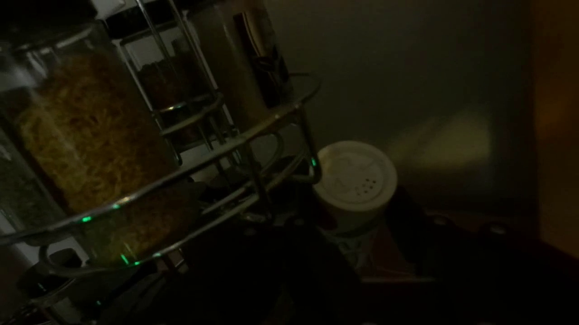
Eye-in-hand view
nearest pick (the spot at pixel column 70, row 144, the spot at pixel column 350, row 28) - The spot at pixel column 70, row 144.
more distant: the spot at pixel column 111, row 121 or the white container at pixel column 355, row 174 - The white container at pixel column 355, row 174.
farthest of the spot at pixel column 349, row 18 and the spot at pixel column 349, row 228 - The spot at pixel column 349, row 18.
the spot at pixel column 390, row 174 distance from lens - 0.158 meters.
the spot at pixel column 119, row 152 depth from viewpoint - 0.111 meters.
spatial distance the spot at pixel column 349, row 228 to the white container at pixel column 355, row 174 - 0.026 meters.
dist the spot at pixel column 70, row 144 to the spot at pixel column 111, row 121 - 0.014 meters.
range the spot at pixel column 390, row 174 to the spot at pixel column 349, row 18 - 0.185 meters.
